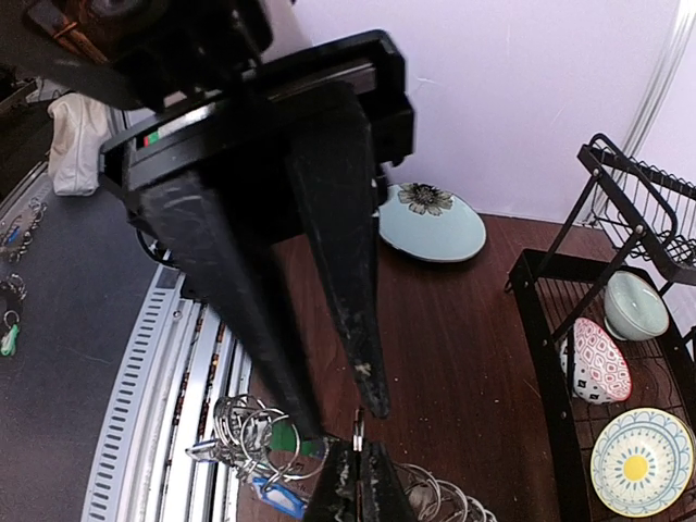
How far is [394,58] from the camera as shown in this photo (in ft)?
0.31

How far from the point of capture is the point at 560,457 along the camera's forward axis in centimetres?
31.3

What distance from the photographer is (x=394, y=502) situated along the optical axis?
0.06 meters

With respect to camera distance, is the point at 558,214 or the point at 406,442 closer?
the point at 406,442

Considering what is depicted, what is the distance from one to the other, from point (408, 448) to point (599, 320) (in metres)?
0.37

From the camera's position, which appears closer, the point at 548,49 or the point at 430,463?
the point at 430,463

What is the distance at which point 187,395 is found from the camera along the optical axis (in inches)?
13.89

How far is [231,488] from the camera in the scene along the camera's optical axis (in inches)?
11.52

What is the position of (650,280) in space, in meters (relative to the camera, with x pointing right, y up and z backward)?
(0.504, -0.038, -0.484)

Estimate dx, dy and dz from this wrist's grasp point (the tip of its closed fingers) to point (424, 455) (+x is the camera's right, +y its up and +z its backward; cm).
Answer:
(7.3, -15.0, -25.0)

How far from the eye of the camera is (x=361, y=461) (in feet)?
0.27

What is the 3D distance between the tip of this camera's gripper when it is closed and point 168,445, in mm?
318

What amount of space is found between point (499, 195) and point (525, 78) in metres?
0.25

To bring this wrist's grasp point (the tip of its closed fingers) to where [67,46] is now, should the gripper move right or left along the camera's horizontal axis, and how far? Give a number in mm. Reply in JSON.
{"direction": "left", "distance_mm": 43}

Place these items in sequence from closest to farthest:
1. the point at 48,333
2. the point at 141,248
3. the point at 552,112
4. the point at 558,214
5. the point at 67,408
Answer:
the point at 67,408
the point at 48,333
the point at 141,248
the point at 552,112
the point at 558,214

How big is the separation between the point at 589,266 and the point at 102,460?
2.288 ft

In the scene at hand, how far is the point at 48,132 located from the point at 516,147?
116.0cm

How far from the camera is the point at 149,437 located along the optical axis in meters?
0.31

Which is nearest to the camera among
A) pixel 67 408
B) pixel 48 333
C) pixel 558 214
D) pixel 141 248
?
pixel 67 408

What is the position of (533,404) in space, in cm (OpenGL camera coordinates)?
(22.1, -18.0, -39.2)

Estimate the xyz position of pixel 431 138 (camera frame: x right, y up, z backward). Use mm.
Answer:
(141, 214, -631)

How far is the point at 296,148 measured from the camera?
0.09 meters

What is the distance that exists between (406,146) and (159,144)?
0.09 m

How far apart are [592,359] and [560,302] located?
12.3 cm

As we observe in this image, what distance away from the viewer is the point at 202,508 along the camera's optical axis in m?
0.27

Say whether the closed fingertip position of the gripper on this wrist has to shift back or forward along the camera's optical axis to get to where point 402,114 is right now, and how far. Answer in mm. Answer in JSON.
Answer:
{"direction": "forward", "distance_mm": 19}

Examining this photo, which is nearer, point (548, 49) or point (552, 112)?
point (548, 49)
